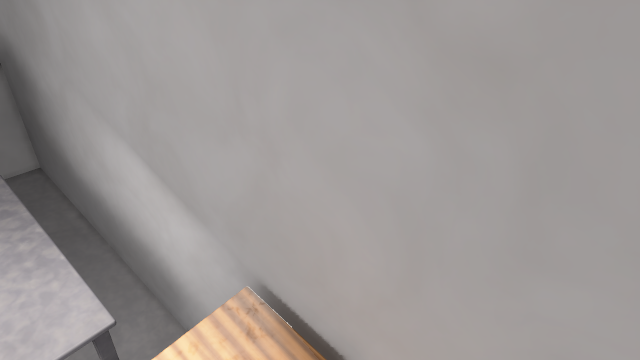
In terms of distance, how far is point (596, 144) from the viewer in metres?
0.45

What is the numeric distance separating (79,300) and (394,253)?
1.15m

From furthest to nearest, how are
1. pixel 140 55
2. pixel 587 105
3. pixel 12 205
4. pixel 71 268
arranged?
pixel 12 205, pixel 71 268, pixel 140 55, pixel 587 105

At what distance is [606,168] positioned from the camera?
1.499ft

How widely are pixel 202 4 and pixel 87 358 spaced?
179.9 centimetres

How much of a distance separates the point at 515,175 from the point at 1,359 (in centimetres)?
146.5

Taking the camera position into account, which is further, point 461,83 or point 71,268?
point 71,268

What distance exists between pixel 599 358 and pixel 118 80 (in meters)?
1.44

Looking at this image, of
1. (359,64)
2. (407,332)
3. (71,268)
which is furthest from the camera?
(71,268)

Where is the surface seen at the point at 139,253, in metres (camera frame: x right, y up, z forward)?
(-0.952, -0.388, 1.942)

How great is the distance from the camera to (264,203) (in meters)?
0.98

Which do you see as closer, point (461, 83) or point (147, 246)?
point (461, 83)

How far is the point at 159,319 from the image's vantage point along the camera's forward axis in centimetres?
198.5

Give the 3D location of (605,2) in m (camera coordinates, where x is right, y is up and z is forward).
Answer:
(0.307, 0.191, 0.396)

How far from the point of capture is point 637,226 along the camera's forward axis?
1.512ft

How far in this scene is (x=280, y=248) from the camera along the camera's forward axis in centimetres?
102.2

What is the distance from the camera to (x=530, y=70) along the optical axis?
466 mm

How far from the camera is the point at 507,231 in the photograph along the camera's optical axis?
57.4cm

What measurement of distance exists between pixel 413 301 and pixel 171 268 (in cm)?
129.3

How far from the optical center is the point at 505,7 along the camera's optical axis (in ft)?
1.50

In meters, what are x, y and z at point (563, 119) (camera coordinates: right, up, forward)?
(0.308, 0.076, 0.465)

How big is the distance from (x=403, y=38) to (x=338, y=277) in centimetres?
57.8
